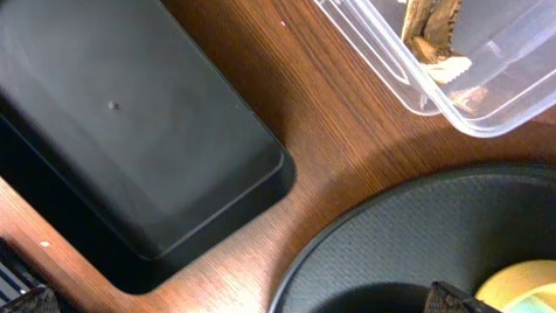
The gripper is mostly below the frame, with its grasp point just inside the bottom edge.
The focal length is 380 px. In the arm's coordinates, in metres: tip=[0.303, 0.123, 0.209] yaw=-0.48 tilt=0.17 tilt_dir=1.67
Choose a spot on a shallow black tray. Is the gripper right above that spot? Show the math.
Shallow black tray: at (42, 51)
Going straight down, the gripper lands at: (270, 133)
Offset right in the picture ≈ -0.184 m
Offset up in the picture ≈ 0.059 m
Picture right, in the arm's axes = (cos(yaw), sin(yaw)) = (cos(-0.48), sin(-0.48)) = (0.887, -0.462)
Picture up, in the arm's axes = (-sin(yaw), cos(yaw)) = (0.462, 0.887)
Move = offset right × picture right + offset up × picture up = -0.184 × (0.887, -0.462) + 0.059 × (0.462, 0.887) = (-0.136, 0.137) m
Goal = tip + move = (0.303, 0.123) + (-0.136, 0.137) = (0.167, 0.260) m
Distance to move = √((-0.136)² + 0.137²) = 0.193 m
Lined up (within 0.02 m)? 0.193 ≥ 0.02, so no
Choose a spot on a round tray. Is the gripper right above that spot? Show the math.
Round tray: at (471, 221)
Going straight down, the gripper lands at: (270, 133)
Offset right in the picture ≈ 0.166 m
Offset up in the picture ≈ -0.070 m
Picture right, in the arm's axes = (cos(yaw), sin(yaw)) = (cos(-0.48), sin(-0.48)) = (0.887, -0.462)
Picture up, in the arm's axes = (-sin(yaw), cos(yaw)) = (0.462, 0.887)
Move = offset right × picture right + offset up × picture up = 0.166 × (0.887, -0.462) + (-0.070) × (0.462, 0.887) = (0.115, -0.139) m
Goal = tip + move = (0.303, 0.123) + (0.115, -0.139) = (0.418, -0.016) m
Distance to move = √(0.115² + (-0.139)²) = 0.180 m
Lined up (within 0.02 m)? 0.180 ≥ 0.02, so no
